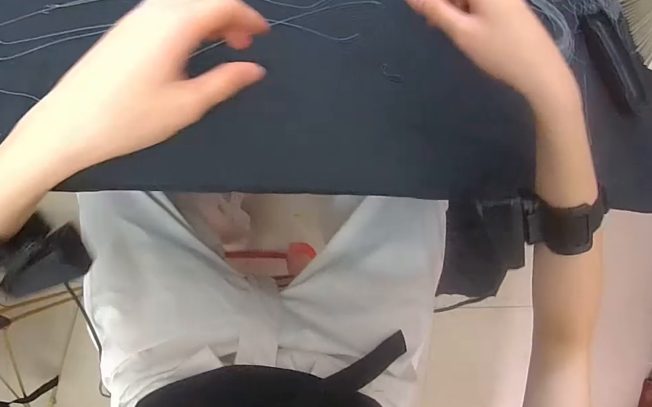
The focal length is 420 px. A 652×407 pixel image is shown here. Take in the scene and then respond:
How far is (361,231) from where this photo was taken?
52.6cm

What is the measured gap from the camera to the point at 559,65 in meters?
0.228

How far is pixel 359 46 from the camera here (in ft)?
1.012

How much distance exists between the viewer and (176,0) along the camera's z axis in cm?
18.4

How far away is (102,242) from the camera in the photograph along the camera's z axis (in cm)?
43.7

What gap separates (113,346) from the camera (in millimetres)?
405

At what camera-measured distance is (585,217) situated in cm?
24.7

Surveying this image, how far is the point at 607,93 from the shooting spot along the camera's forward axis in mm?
354
